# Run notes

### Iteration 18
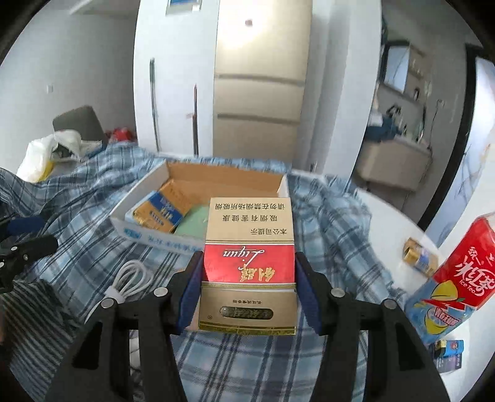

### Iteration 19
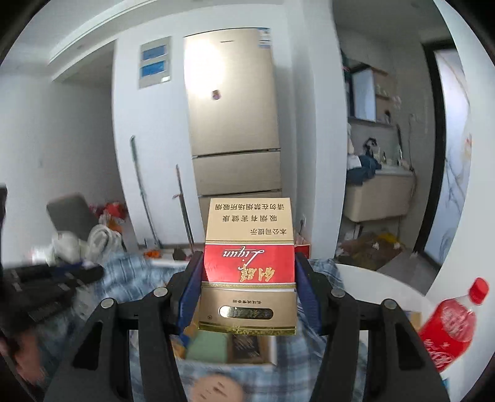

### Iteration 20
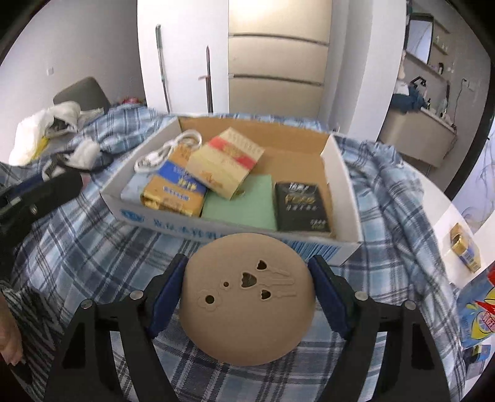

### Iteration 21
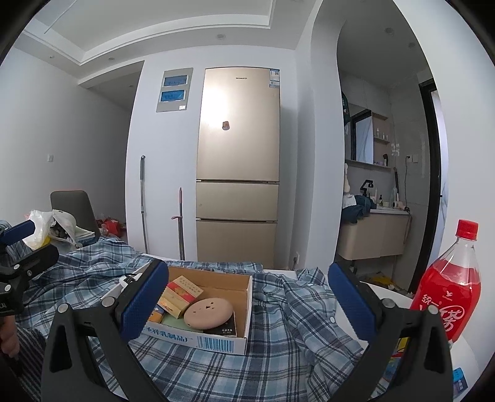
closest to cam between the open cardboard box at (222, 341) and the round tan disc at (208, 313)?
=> Should be the open cardboard box.
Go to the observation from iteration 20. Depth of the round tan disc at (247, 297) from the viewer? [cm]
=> Roughly 8.9 cm from the viewpoint.
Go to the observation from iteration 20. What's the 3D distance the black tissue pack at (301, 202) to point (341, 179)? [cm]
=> Estimated: 5.8 cm.
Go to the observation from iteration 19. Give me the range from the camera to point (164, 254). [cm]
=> Roughly 175.9 cm from the viewpoint.
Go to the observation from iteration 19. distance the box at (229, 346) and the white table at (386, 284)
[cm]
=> About 39.4 cm, straight-line.
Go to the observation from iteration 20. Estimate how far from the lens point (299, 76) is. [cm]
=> Somewhere near 79.9 cm.
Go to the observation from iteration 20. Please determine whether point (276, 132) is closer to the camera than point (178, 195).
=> nope
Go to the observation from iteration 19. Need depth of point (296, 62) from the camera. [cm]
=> It's 114.4 cm away.
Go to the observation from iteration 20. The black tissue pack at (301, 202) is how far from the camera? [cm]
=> Maybe 17.3 cm.
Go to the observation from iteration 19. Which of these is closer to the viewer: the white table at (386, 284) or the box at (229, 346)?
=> It looks like the box is nearer.
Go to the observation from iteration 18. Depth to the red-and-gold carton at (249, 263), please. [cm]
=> It's about 10.7 cm away.
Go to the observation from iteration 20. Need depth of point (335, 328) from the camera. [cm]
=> Its depth is about 6.4 cm.
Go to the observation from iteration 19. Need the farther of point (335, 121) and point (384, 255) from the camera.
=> I think point (384, 255).
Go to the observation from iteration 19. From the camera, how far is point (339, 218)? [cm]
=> Its depth is about 132.7 cm.
